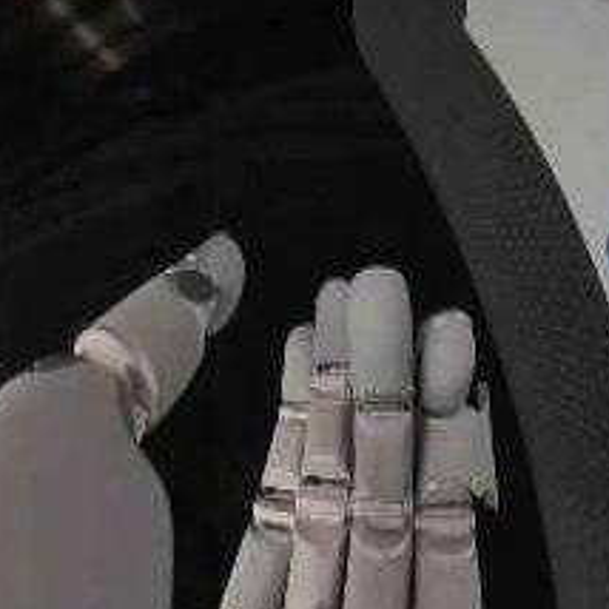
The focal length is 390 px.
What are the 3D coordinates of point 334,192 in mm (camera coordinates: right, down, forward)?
(82, -234, 1035)

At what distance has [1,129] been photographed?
1108 mm

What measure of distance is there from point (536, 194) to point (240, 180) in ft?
2.94

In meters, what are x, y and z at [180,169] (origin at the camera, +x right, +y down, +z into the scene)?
(-0.362, -0.344, 1.158)

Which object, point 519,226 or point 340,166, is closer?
point 519,226

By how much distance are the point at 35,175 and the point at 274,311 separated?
1152mm

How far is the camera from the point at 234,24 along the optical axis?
1128 millimetres

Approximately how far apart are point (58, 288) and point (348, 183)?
843 mm

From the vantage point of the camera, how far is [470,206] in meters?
0.38

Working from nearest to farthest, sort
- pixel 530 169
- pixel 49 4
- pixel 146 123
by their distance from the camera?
pixel 530 169, pixel 49 4, pixel 146 123

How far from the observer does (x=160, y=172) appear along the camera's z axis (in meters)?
1.17

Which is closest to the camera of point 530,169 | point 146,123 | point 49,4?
point 530,169

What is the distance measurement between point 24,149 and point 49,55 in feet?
1.18

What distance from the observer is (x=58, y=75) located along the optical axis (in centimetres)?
106.7

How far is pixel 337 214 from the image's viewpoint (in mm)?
995

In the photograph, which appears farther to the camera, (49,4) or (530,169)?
(49,4)

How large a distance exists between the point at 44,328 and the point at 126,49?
752mm

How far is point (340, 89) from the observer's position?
4.164ft

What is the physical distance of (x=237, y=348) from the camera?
80.5cm

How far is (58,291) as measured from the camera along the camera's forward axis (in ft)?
3.22

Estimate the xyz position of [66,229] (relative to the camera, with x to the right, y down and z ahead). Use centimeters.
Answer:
(-74.3, -22.9, 111.0)

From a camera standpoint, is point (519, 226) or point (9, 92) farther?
point (9, 92)

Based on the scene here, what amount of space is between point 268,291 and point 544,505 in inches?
26.67
